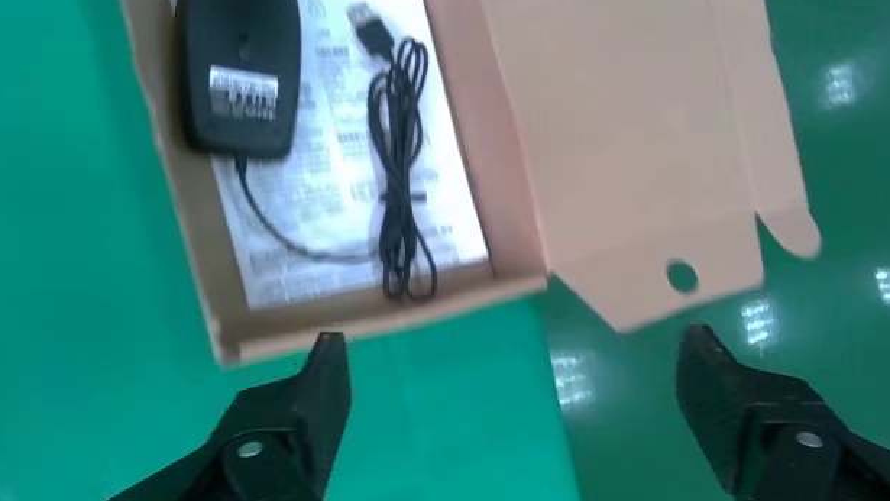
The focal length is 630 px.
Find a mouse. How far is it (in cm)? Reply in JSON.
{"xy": [238, 6], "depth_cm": 29.9}
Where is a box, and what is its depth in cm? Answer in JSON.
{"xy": [612, 80], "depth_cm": 38.7}
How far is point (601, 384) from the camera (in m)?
0.429
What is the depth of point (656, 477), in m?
0.450
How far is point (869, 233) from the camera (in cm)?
50.2
